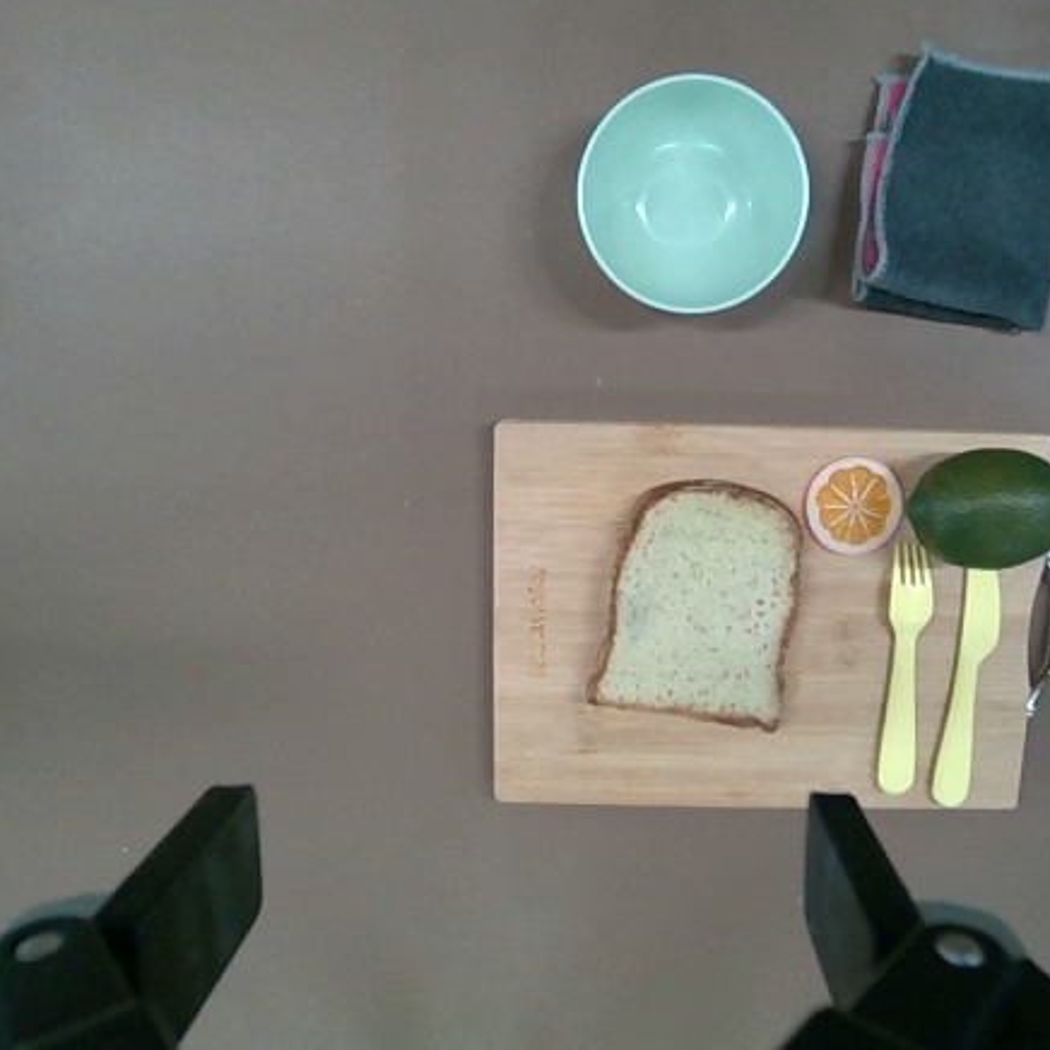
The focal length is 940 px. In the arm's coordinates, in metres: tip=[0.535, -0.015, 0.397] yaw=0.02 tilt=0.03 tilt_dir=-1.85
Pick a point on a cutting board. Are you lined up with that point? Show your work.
Cutting board: at (574, 482)
Where the gripper would land: (583, 484)
Offset right in the picture ≈ -0.005 m
Offset up in the picture ≈ 0.001 m
Picture right, in the arm's axes = (cos(yaw), sin(yaw)) = (cos(0.02), sin(0.02)) = (1.000, 0.020)
Picture up, in the arm's axes = (-sin(yaw), cos(yaw)) = (-0.020, 1.000)
Move = offset right * picture right + offset up * picture up = -0.005 * (1.000, 0.020) + 0.001 * (-0.020, 1.000) = (-0.005, 0.001) m
New position = tip + move = (0.535, -0.015) + (-0.005, 0.001) = (0.530, -0.014) m
Length of the move = sqrt((-0.005)^2 + 0.001^2) = 0.005 m
Lined up (within 0.02 m)? 0.005 < 0.02, so yes
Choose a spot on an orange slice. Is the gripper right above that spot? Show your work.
Orange slice: at (856, 494)
Where the gripper would land: (583, 484)
Offset right in the picture ≈ 0.159 m
Offset up in the picture ≈ -0.008 m
Picture right, in the arm's axes = (cos(yaw), sin(yaw)) = (cos(0.02), sin(0.02)) = (1.000, 0.020)
Picture up, in the arm's axes = (-sin(yaw), cos(yaw)) = (-0.020, 1.000)
Move = offset right * picture right + offset up * picture up = 0.159 * (1.000, 0.020) + (-0.008) * (-0.020, 1.000) = (0.159, -0.005) m
New position = tip + move = (0.535, -0.015) + (0.159, -0.005) = (0.694, -0.020) m
Length of the move = sqrt(0.159^2 + (-0.005)^2) = 0.159 m
Lined up (within 0.02 m)? 0.159 >= 0.02, so no
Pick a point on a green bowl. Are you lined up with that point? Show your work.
Green bowl: at (689, 184)
Where the gripper would land: (583, 484)
Offset right in the picture ≈ 0.062 m
Offset up in the picture ≈ 0.168 m
Picture right, in the arm's axes = (cos(yaw), sin(yaw)) = (cos(0.02), sin(0.02)) = (1.000, 0.020)
Picture up, in the arm's axes = (-sin(yaw), cos(yaw)) = (-0.020, 1.000)
Move = offset right * picture right + offset up * picture up = 0.062 * (1.000, 0.020) + 0.168 * (-0.020, 1.000) = (0.059, 0.169) m
New position = tip + move = (0.535, -0.015) + (0.059, 0.169) = (0.594, 0.154) m
Length of the move = sqrt(0.059^2 + 0.169^2) = 0.179 m
Lined up (within 0.02 m)? 0.179 >= 0.02, so no
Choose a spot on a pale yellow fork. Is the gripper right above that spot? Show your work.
Pale yellow fork: at (911, 605)
Where the gripper would land: (583, 484)
Offset right in the picture ≈ 0.193 m
Offset up in the picture ≈ -0.074 m
Picture right, in the arm's axes = (cos(yaw), sin(yaw)) = (cos(0.02), sin(0.02)) = (1.000, 0.020)
Picture up, in the arm's axes = (-sin(yaw), cos(yaw)) = (-0.020, 1.000)
Move = offset right * picture right + offset up * picture up = 0.193 * (1.000, 0.020) + (-0.074) * (-0.020, 1.000) = (0.194, -0.070) m
New position = tip + move = (0.535, -0.015) + (0.194, -0.070) = (0.729, -0.085) m
Length of the move = sqrt(0.194^2 + (-0.070)^2) = 0.206 m
Lined up (within 0.02 m)? 0.206 >= 0.02, so no
